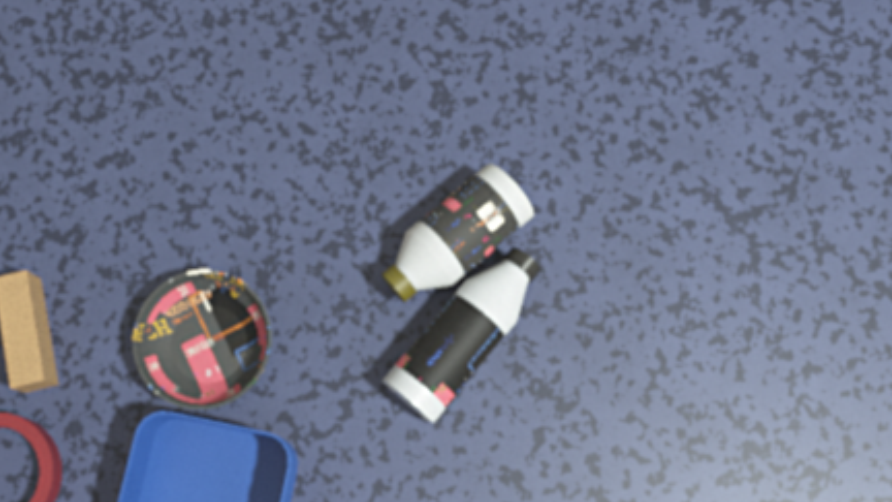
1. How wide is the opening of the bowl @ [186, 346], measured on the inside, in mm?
Approximately 107 millimetres
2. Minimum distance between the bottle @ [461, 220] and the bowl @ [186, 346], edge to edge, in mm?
Approximately 96 millimetres
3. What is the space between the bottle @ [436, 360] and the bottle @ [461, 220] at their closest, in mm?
Approximately 5 millimetres
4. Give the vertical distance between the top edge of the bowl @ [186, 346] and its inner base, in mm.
Approximately 31 millimetres
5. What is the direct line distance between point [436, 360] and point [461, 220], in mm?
Approximately 112 millimetres
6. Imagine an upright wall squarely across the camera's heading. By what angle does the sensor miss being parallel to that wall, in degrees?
Approximately 77°
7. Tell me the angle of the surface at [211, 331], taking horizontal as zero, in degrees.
Approximately 0°
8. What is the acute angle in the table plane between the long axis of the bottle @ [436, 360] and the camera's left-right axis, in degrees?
Approximately 51°
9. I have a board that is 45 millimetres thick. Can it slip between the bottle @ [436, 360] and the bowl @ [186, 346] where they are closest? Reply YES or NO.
YES
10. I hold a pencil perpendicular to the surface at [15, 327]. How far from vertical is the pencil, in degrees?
Approximately 0°
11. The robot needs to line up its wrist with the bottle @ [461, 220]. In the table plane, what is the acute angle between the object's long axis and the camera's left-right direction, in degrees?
Approximately 41°
